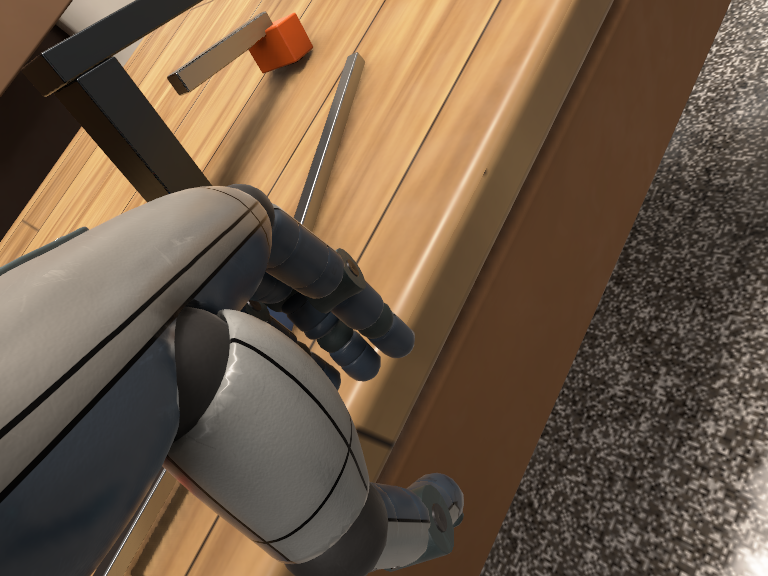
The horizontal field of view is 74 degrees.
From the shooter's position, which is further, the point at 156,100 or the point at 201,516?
the point at 156,100

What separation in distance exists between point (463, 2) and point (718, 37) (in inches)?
50.94

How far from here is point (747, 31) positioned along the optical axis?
4.163ft

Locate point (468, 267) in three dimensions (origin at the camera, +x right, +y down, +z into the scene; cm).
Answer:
(5.0, -1.2, 30.2)

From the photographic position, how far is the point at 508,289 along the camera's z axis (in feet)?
1.10

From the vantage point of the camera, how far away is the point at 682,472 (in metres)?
0.93

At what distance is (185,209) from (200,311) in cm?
2.5

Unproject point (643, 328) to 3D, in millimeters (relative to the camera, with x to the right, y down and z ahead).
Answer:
(550, 86, 1089)

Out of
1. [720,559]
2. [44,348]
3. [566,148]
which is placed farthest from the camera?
[720,559]

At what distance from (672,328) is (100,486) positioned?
117.7cm

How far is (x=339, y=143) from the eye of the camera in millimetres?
389

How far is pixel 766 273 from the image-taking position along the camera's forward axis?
1001 mm

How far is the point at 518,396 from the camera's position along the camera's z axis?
377mm

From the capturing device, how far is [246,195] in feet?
0.40

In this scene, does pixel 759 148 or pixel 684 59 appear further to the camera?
pixel 759 148

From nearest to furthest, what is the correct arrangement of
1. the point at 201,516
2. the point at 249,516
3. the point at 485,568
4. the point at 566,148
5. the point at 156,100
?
the point at 249,516
the point at 201,516
the point at 566,148
the point at 156,100
the point at 485,568

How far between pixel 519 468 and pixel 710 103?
48.28 inches

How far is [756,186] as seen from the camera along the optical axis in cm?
108.7

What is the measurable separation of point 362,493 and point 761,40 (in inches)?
62.61

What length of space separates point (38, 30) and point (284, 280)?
6.538 ft

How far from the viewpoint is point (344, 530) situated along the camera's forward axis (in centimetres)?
9.3

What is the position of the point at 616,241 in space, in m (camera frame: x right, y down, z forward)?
(0.198, -0.040, 0.437)

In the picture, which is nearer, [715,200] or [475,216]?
[475,216]
